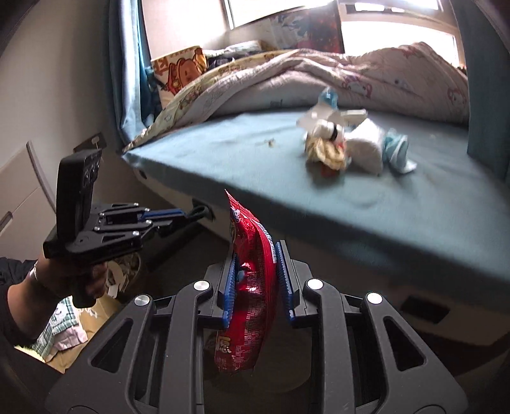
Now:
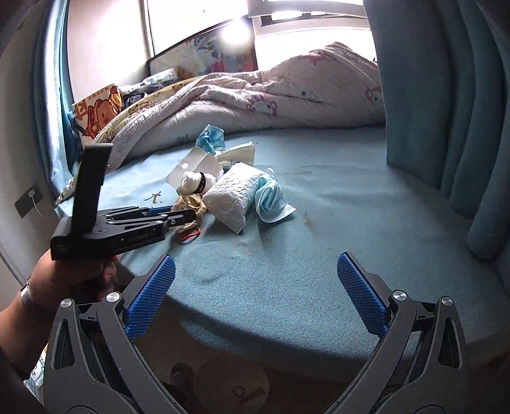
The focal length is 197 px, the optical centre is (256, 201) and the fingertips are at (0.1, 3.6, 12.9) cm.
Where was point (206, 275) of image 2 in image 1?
[364, 201]
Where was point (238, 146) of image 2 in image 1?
[353, 112]
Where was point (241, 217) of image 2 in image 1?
[379, 163]
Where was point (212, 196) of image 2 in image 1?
[354, 142]
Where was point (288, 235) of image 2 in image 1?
[416, 184]
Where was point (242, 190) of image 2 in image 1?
[378, 142]
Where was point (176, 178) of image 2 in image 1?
[308, 125]
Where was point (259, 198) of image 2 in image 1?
[395, 150]
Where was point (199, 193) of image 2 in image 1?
[331, 140]
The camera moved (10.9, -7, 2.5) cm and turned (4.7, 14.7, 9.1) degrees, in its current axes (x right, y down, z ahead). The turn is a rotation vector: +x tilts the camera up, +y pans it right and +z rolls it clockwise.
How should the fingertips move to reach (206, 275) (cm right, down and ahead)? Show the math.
Match in image 1: (364, 201)
Lens distortion: too large to triangulate
Depth by eye ≈ 17.8 cm
Right of the camera ≈ -4.8 cm
Down from the camera ≈ 7.3 cm
Offset = (right, down, depth) - fingertips = (-4.8, 7.3, 17.8) - (0.1, 3.6, 12.9) = (-4.9, 3.7, 4.9) cm
Between the fingers? no
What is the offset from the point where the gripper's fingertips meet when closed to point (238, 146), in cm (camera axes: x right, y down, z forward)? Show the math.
Match in image 1: (353, 112)
Lens distortion: too large to triangulate
Depth by eye ≈ 35.6 cm
Right of the camera ≈ -3.3 cm
Down from the camera ≈ -10.1 cm
Offset = (right, down, depth) - fingertips = (-3.3, -10.1, 35.6) - (0.1, 3.6, 12.9) = (-3.4, -13.7, 22.7) cm
Between the fingers? no
